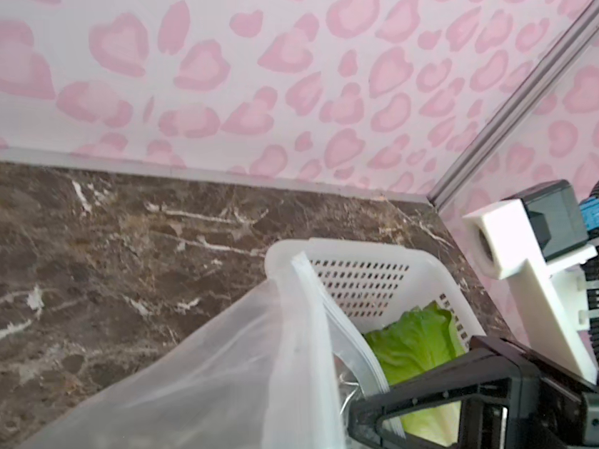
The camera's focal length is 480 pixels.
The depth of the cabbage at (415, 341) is 47.1 cm.
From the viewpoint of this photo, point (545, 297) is 20.7 cm away.
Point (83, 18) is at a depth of 48.6 cm.
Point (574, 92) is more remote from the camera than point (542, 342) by 55.1 cm.
